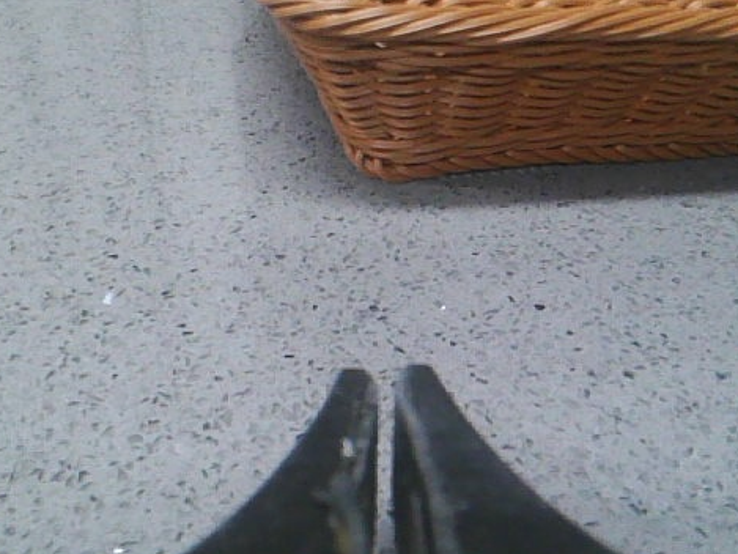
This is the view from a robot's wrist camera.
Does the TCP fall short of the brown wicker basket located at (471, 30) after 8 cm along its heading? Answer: yep
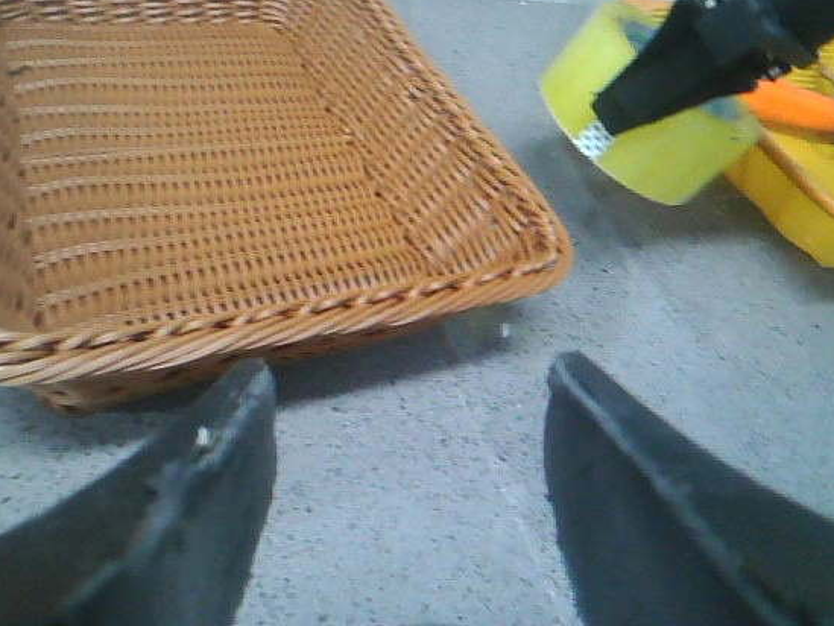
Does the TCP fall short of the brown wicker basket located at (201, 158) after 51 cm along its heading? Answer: nope
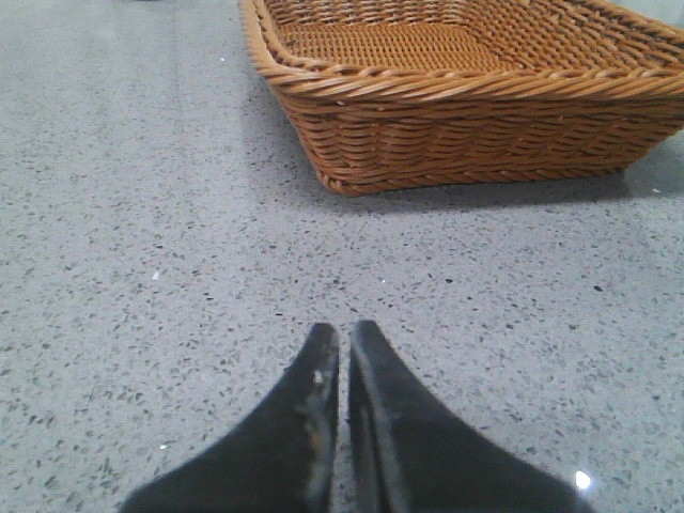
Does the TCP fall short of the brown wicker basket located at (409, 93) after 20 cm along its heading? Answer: nope
